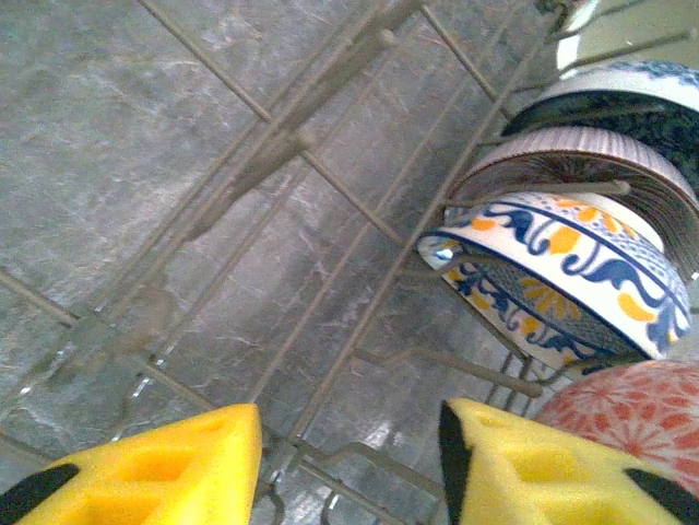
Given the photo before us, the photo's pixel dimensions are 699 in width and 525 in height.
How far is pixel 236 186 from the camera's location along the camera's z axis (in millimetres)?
211

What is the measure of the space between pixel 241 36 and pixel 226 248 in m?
0.109

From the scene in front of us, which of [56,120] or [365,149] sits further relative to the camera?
[365,149]

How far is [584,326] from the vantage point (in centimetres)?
21.2

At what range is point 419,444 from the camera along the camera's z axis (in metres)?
0.250

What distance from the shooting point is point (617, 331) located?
0.131 meters

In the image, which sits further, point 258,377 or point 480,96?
point 480,96

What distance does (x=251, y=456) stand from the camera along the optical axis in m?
0.089

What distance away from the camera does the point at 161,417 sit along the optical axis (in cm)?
19.0

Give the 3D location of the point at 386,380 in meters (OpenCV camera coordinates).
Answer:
(0.024, 0.066, 0.243)

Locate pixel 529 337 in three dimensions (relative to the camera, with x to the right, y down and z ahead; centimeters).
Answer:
(10.2, 4.1, 23.6)

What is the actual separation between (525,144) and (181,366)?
0.594ft

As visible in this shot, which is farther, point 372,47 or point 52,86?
point 372,47

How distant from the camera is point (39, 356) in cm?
17.1

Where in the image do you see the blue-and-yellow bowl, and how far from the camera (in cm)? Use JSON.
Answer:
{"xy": [557, 273], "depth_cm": 13.7}

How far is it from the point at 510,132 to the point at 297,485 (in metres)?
0.207

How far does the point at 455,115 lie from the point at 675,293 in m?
0.175

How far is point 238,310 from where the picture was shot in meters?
0.208
